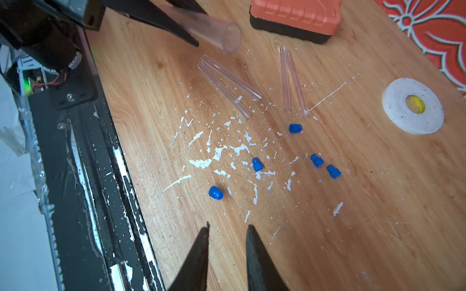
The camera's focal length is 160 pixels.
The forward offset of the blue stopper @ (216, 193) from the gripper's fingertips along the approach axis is 14.0 centimeters.
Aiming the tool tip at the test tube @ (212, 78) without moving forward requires 3.5 centimeters left and 4.8 centimeters up.
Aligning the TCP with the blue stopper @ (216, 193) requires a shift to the left.
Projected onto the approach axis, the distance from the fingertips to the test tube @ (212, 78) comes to 29.1 centimeters.
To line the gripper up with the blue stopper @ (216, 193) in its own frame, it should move 2.1 centimeters left and 10.0 centimeters down.
